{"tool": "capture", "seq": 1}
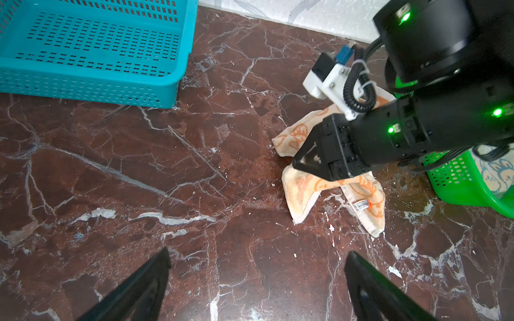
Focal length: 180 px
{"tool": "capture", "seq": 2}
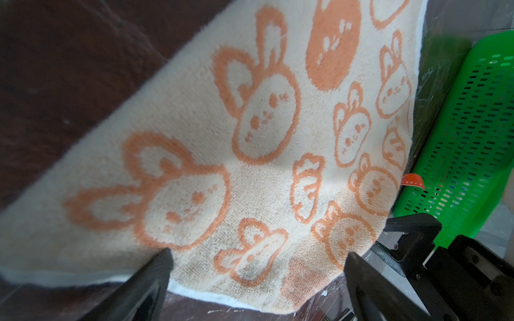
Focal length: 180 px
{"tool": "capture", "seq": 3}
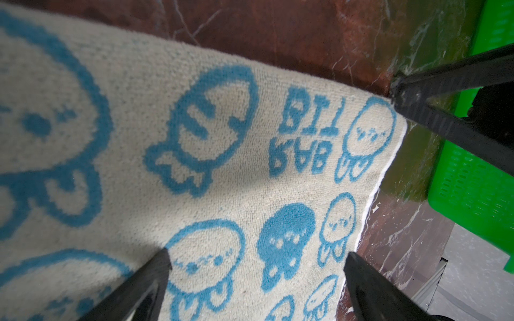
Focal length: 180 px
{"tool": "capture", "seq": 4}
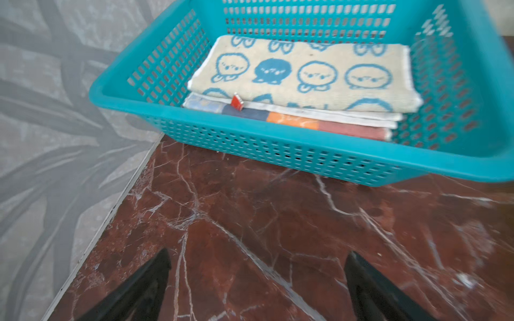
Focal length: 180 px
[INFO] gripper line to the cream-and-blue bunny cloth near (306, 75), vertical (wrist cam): up: 7.4 centimetres
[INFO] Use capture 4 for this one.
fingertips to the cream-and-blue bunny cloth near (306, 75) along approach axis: 19.8 centimetres
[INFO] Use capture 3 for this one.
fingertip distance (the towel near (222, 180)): 4.4 centimetres
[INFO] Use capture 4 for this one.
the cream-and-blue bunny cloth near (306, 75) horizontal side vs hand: right
